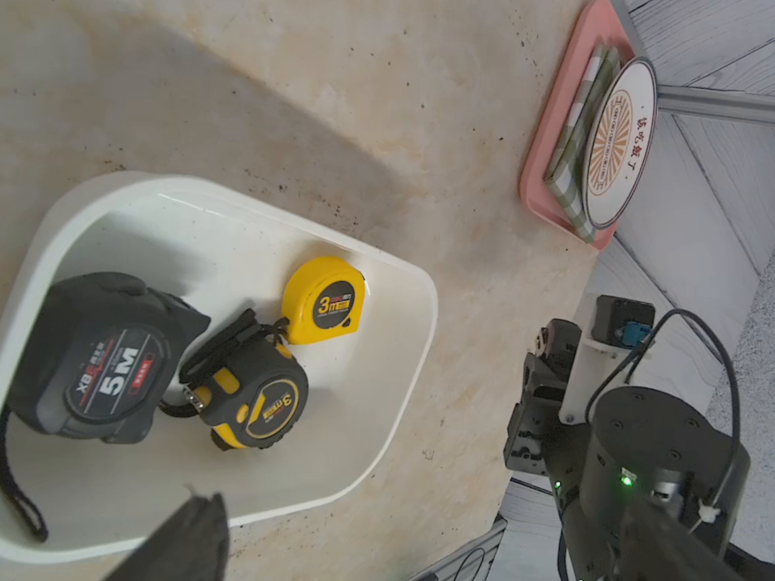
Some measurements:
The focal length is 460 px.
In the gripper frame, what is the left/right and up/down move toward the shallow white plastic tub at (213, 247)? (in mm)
Shift 112 millimetres to the left and 32 millimetres down.
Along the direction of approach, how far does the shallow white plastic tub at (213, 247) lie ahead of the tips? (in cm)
Around 17.8 centimetres forward.
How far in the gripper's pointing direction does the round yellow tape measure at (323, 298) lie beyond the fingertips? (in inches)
7.7 inches in the pointing direction.
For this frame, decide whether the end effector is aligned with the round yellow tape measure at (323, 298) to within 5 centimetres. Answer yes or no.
No.
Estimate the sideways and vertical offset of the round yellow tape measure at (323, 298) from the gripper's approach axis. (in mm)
The alignment correction needed for the round yellow tape measure at (323, 298) in the gripper's frame is 54 millimetres to the left and 77 millimetres down.
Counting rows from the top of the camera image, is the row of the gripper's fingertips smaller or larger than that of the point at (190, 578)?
The row number is smaller for the gripper's fingertips.
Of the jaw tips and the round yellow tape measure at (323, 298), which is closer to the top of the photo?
The round yellow tape measure at (323, 298) is nearer the top of the photo than the jaw tips.
